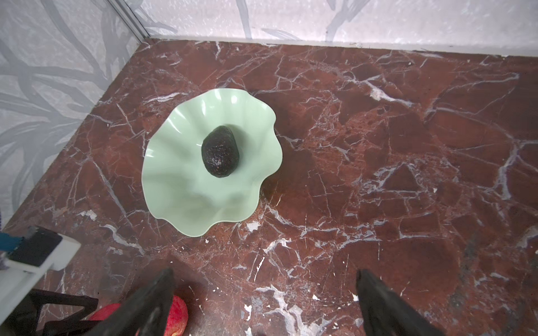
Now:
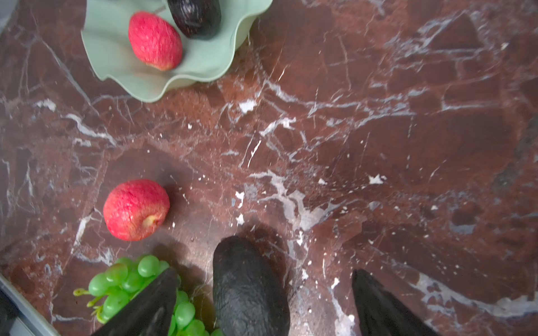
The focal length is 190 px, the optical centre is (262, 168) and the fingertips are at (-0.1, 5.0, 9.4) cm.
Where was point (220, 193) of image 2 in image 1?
[231, 306]
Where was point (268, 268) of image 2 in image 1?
out of view
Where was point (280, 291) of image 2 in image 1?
out of view
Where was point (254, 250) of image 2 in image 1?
out of view
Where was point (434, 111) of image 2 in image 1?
[394, 239]
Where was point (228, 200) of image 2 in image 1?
[238, 313]
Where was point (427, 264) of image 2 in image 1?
out of view
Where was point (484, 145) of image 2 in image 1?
[435, 269]
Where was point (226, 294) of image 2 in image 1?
out of view
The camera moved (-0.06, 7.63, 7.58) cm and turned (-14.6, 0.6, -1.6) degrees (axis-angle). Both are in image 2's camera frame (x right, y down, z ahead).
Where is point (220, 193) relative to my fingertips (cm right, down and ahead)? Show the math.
In image 1: (231, 306)
Lens distortion: small, but non-square pixels can throw off triangulation
Estimated depth ≈ 21.9 cm
Right of the camera = (x − centre x) × depth / focal length = (220 − 262) × 21.9 / 190 = -4.8 cm
Down from the camera = (y − centre y) × depth / focal length = (193 − 168) × 21.9 / 190 = 2.9 cm
Offset = (right, down, depth) − fingertips = (-4.8, 2.9, 21.9) − (-0.1, 5.0, 9.4) = (-4.7, -2.1, 12.5) cm
Between the fingers? no
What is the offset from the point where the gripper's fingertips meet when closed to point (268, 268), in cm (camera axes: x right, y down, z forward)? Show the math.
In image 1: out of view, so can't triangulate
Estimated depth ≈ 16.4 cm
Right of the camera ≈ 0.6 cm
Down from the camera ≈ 8.1 cm
Offset = (right, down, depth) − fingertips = (0.6, 8.1, 16.4) − (-0.1, 5.0, 9.4) = (0.7, 3.1, 7.0) cm
Between the fingers? no
